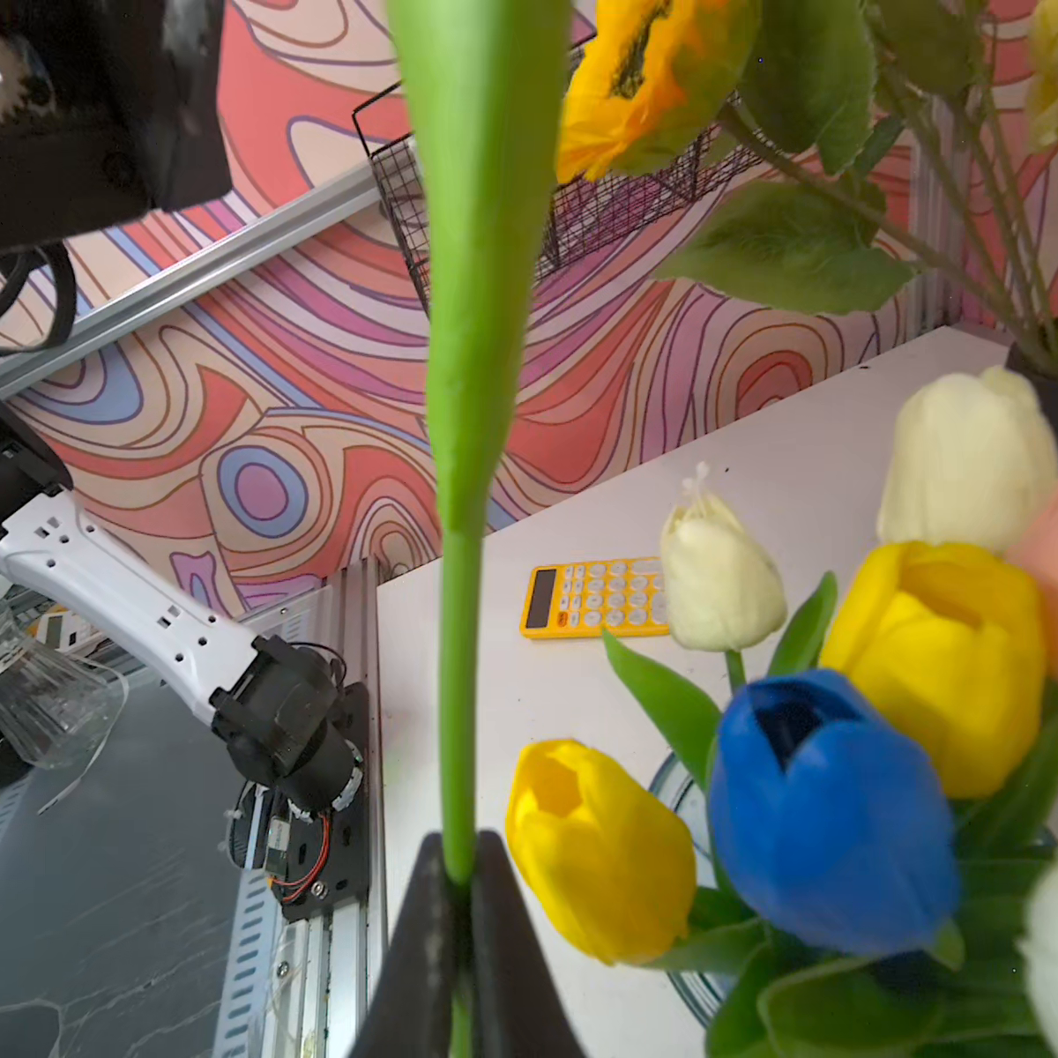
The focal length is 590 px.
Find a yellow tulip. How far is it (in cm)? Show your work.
Pixel: (600, 846)
Edges: (513, 782), (685, 933)
Size in pixels = √((685 - 513)² + (933 - 782)²) = 229 px
Actual size ≈ 4.5 cm
Depth = focal length × actual size / size in pixels = 590 × 4.5 / 229 = 11.6 cm
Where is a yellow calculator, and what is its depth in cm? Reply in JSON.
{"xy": [606, 592], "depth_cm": 55.5}
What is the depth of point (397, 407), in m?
0.691
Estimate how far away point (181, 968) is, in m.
0.456
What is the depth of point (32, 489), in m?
0.418
